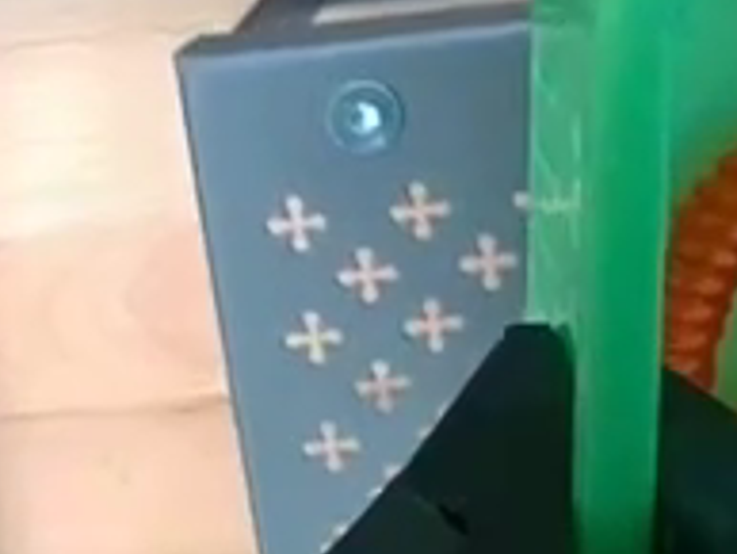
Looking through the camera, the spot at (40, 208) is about 31.2 cm away.
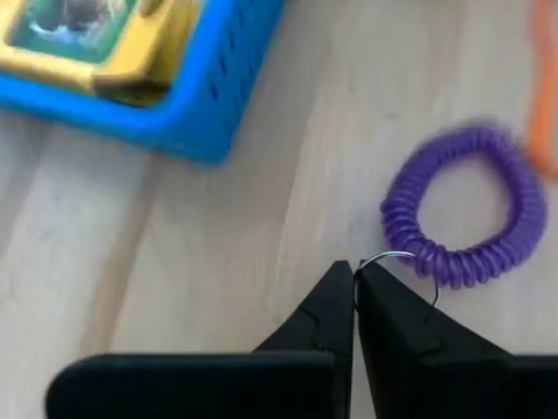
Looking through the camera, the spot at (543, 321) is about 10.2 cm away.
